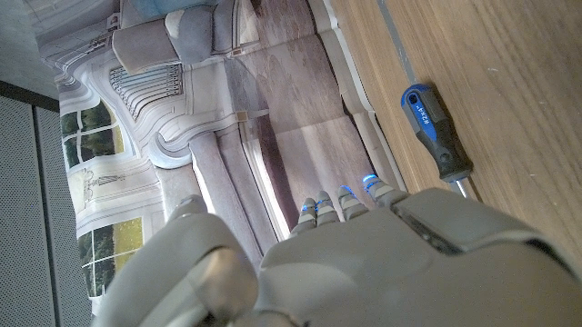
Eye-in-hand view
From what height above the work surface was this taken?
Around 15.7 cm

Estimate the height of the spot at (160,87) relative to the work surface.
Around 44.9 cm

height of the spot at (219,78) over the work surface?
Around 31.1 cm

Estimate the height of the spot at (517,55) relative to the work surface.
Around 0.0 cm

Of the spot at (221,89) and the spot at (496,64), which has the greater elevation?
The spot at (221,89)

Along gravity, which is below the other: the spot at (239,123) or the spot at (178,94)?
The spot at (239,123)

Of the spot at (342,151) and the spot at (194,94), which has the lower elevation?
The spot at (342,151)

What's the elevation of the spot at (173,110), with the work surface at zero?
Around 41.7 cm

